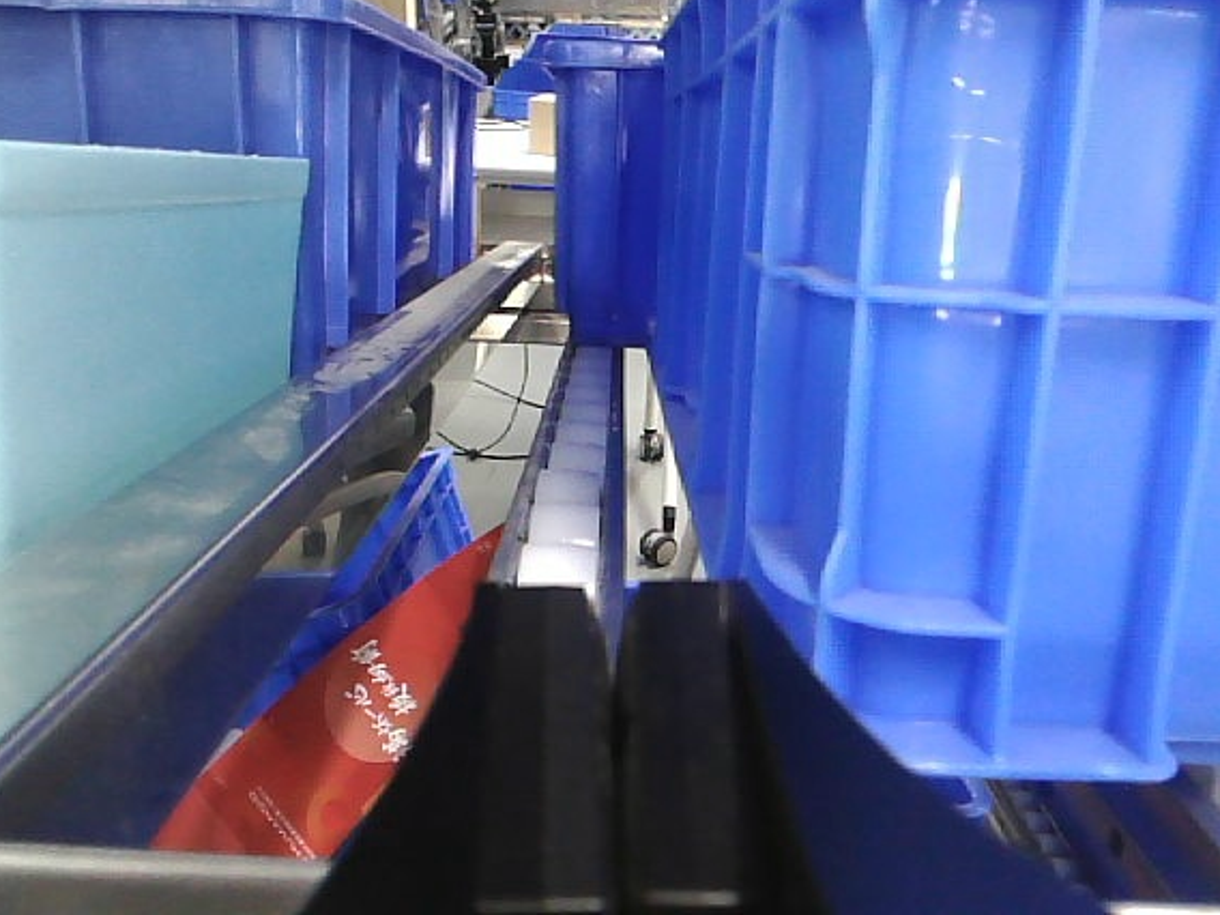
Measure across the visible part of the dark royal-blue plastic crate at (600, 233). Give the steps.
Real span ≈ 18.8 cm
Edge pixels: (600, 37), (600, 344)
Span in pixels = 344 − 37 = 307 px
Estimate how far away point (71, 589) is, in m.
0.229
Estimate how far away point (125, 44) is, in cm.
44.0
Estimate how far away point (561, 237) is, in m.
0.635
